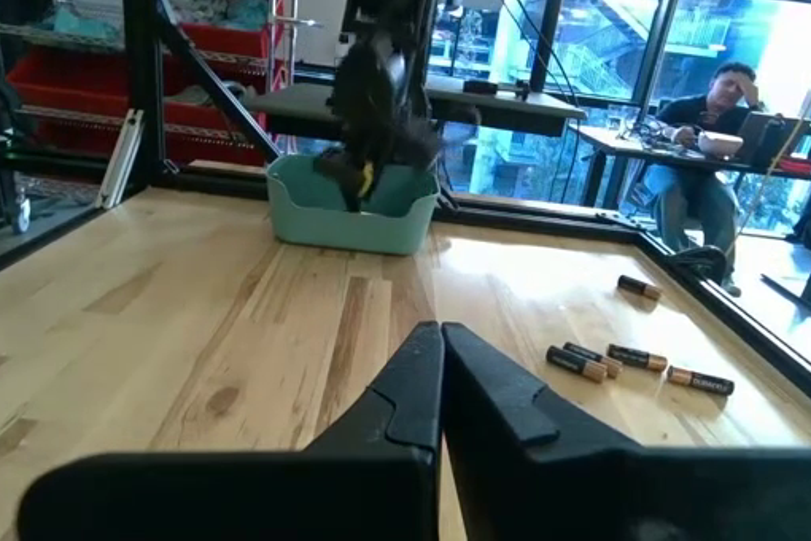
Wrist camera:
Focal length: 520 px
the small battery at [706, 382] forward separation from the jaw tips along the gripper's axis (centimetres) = 26.3
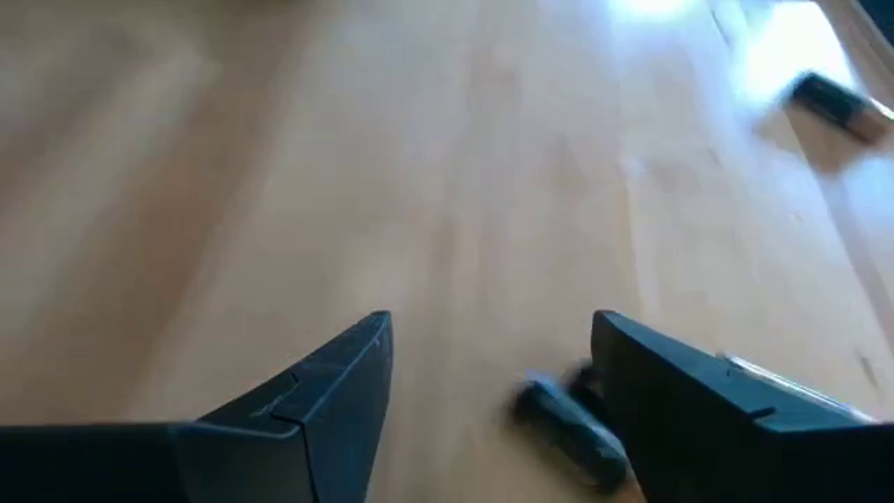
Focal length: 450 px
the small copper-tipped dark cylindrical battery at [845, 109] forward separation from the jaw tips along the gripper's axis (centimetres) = 13.3
